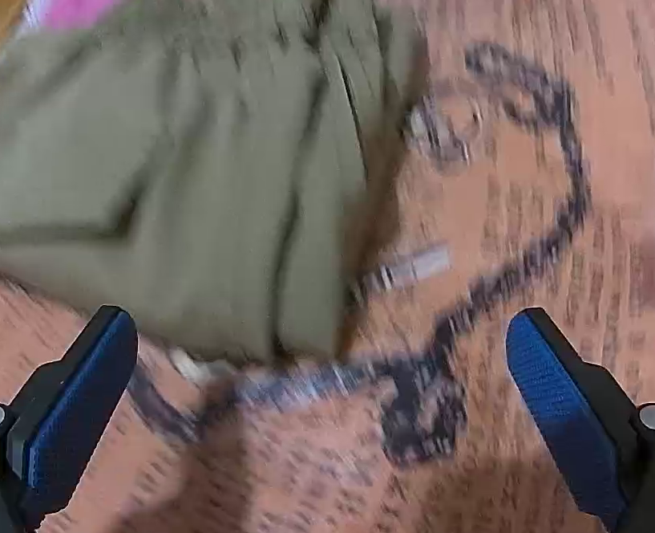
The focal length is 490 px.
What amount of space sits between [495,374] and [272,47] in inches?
5.78

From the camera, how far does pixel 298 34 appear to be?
0.185 metres

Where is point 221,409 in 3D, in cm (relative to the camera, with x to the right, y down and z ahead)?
(-3.1, 4.3, 14.0)

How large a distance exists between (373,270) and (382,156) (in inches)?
1.72

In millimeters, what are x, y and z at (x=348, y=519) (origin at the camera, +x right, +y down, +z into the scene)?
(6, 67, 119)

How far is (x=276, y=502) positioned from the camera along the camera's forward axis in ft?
0.400

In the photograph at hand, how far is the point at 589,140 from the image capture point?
0.625 ft

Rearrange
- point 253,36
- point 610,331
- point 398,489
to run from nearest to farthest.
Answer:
point 398,489
point 610,331
point 253,36

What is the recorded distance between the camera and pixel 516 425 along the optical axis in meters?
0.133

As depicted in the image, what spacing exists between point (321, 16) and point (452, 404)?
0.532 ft

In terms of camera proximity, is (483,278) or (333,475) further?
(483,278)

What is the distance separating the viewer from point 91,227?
0.146 metres

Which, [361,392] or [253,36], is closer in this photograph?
[361,392]

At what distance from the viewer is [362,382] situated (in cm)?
14.0

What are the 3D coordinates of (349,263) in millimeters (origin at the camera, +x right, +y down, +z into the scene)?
(7, -1, 154)

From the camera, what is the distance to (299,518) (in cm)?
11.9

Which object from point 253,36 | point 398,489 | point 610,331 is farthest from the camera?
point 253,36

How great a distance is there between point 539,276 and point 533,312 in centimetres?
5.8

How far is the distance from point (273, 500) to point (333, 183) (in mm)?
96

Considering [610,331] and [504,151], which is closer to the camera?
[610,331]

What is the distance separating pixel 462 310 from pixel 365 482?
6.0cm

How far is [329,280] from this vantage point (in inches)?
5.65

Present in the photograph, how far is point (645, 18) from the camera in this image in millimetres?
184
